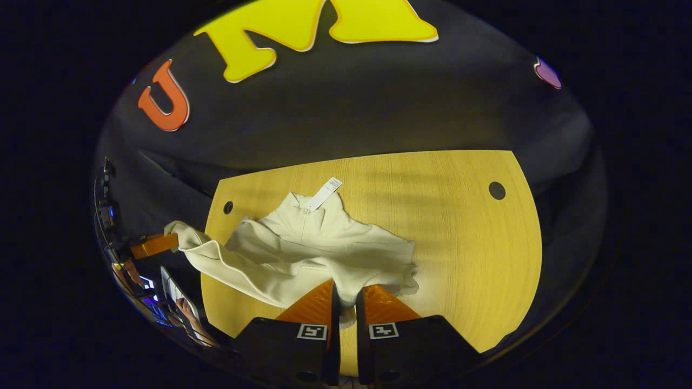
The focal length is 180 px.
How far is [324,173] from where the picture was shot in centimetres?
49.2

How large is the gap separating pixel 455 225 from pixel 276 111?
493 mm

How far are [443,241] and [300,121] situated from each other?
0.442m

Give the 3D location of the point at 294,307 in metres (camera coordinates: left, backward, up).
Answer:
(0.034, -0.089, -0.081)

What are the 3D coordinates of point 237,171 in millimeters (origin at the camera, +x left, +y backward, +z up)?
(420, -561, 119)

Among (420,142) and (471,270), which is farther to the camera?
(420,142)

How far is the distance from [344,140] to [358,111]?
0.112m

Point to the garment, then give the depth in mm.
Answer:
(324, 238), 393 mm

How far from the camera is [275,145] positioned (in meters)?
0.429

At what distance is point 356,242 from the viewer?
37.0cm

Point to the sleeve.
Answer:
[200,246]

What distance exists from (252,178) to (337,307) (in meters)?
0.608

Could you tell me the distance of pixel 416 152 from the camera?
44.9cm

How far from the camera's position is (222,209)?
54.4 cm

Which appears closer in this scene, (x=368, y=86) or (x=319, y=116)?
(x=368, y=86)

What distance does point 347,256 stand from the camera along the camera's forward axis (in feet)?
1.161

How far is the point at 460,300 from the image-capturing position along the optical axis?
0.839ft

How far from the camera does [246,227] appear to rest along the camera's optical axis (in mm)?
399

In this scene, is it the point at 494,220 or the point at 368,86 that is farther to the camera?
the point at 494,220
